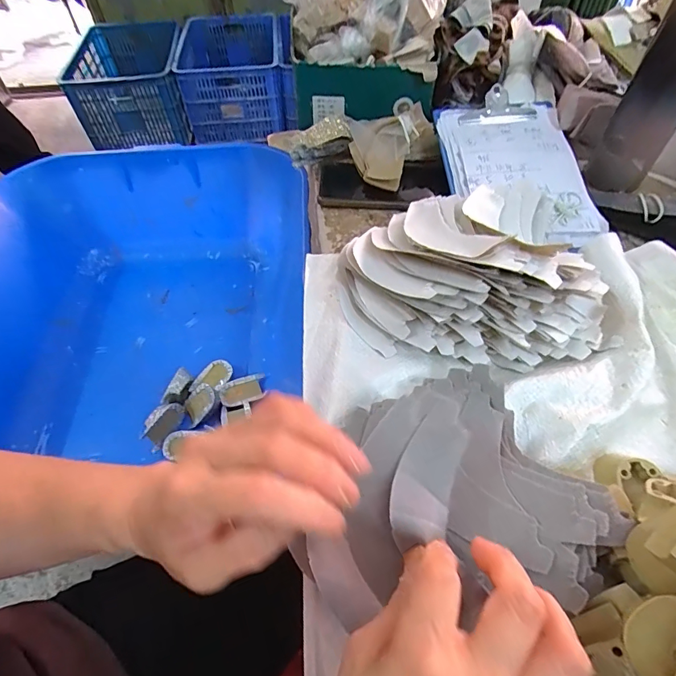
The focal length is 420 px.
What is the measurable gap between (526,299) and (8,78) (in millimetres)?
2810

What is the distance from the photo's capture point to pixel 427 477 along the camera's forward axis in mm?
241

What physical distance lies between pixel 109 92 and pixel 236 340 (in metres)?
1.484

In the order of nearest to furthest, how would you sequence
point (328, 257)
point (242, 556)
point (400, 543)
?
1. point (242, 556)
2. point (400, 543)
3. point (328, 257)

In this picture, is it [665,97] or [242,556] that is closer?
[242,556]

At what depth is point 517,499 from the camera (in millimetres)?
254

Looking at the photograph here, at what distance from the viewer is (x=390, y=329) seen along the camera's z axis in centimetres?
35.2

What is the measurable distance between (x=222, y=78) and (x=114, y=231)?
128.9 centimetres

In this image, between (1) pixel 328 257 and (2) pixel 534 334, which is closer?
(2) pixel 534 334

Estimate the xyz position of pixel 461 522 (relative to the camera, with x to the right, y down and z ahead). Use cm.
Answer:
(7.6, 11.3, 25.5)

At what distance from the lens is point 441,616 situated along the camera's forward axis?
172 mm

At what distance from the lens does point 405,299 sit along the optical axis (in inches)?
12.80

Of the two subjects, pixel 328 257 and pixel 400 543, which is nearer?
pixel 400 543

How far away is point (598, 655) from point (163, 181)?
0.811m

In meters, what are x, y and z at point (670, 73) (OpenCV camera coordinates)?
(0.339, -0.269, 0.424)

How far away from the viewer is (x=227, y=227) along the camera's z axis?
78.1cm

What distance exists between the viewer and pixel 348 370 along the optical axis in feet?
1.119

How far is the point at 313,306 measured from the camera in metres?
0.402

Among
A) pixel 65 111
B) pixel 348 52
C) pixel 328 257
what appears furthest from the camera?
pixel 65 111

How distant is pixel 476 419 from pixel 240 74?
1.905 metres

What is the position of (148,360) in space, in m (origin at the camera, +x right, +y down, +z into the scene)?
(-0.312, 0.037, 0.687)

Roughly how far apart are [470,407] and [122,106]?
75.78 inches

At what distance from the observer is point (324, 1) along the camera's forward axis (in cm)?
58.7
